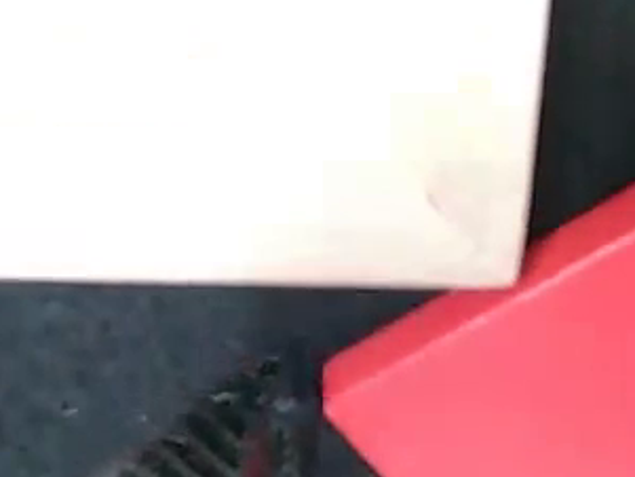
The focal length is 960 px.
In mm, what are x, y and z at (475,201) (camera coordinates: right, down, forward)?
(17, -4, 103)

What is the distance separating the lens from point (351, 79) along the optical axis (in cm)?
9.8

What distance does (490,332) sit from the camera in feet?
0.365

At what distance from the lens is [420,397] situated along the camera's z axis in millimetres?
117

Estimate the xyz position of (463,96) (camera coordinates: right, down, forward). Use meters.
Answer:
(0.015, -0.015, 0.098)

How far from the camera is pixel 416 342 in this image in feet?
0.377

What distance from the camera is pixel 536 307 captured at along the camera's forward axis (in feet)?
0.358

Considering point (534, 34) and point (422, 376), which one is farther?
point (422, 376)

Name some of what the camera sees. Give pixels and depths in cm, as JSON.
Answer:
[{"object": "wooden tray", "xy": [136, 11], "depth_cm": 9.6}]

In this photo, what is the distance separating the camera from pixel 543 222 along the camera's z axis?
0.115m

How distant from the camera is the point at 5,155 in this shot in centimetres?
10.5

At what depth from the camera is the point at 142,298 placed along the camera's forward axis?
0.131 metres

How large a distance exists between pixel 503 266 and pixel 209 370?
0.161ft

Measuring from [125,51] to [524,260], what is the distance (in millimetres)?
51

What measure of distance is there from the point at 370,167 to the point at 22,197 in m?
0.038

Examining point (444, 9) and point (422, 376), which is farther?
point (422, 376)
